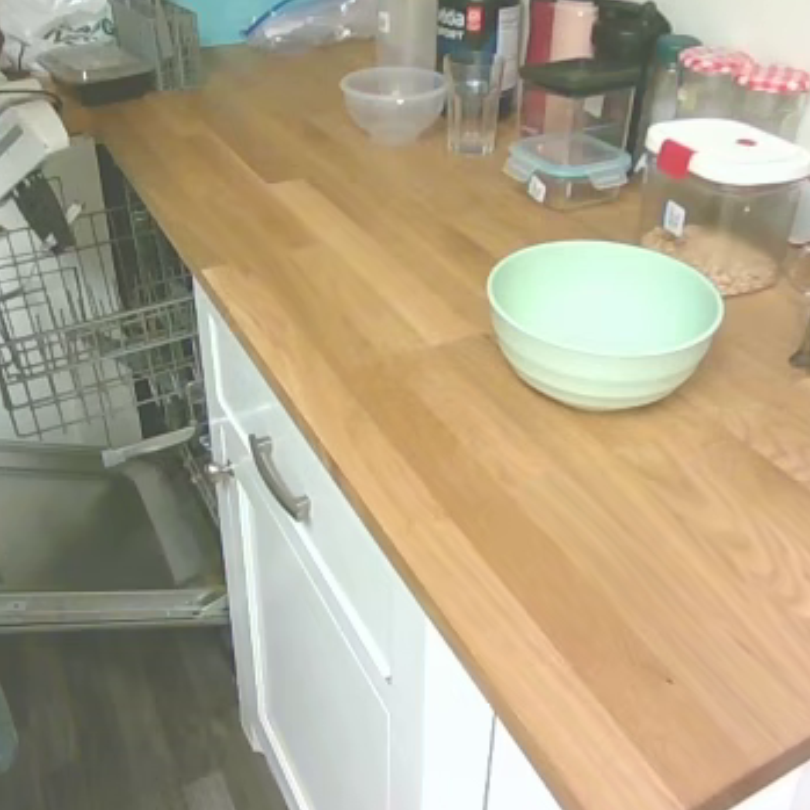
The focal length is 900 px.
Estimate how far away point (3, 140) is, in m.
1.145
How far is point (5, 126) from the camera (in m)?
1.127
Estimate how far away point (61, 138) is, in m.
1.114
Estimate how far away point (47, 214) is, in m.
1.161
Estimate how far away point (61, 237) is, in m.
1.171
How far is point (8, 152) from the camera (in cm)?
114.4
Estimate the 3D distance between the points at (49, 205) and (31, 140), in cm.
9.3
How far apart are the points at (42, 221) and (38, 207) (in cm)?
1.9
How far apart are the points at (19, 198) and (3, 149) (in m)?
0.066
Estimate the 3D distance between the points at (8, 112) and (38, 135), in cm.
5.0
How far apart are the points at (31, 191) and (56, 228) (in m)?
0.056
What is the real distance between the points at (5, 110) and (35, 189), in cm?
10.5
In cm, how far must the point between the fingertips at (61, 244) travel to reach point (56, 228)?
2.4
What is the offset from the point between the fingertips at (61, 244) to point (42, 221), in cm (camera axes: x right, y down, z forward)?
-1.9, -2.9, -1.4
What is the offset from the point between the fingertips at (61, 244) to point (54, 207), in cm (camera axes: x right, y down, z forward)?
-0.5, -4.8, -1.0
